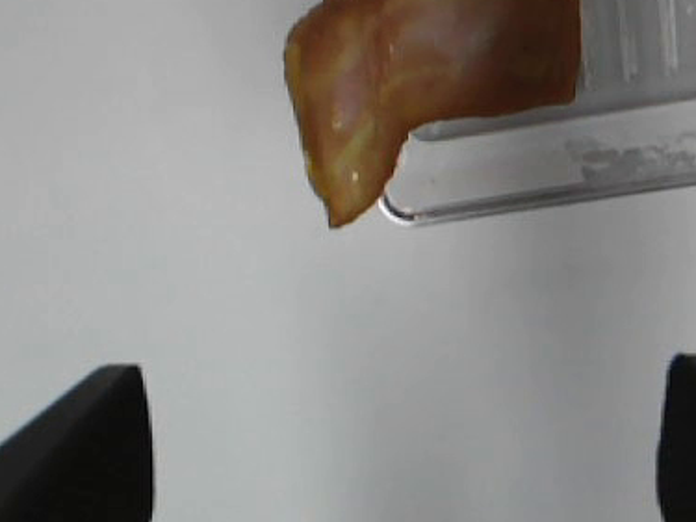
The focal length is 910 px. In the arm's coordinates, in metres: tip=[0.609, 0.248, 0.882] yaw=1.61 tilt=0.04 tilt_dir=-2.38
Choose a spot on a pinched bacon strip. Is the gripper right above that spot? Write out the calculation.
Pinched bacon strip: at (448, 39)
Going straight down, the gripper lands at: (407, 161)
Gap right in the image: about 0.011 m
Gap up in the image: about 0.026 m
Image right, in the arm's axes = (cos(yaw), sin(yaw)) = (cos(1.61), sin(1.61)) = (-0.039, 0.999)
Image up, in the arm's axes = (-sin(yaw), cos(yaw)) = (-0.999, -0.039)
Move = gap right * image right + gap up * image up = 0.011 * (-0.039, 0.999) + 0.026 * (-0.999, -0.039) = (-0.026, 0.010) m
Target = tip + move = (0.609, 0.248) + (-0.026, 0.010) = (0.583, 0.258) m
Length of the move = sqrt((-0.026)^2 + 0.010^2) = 0.028 m
Lined up (within 0.02 m)? 0.028 >= 0.02, so no
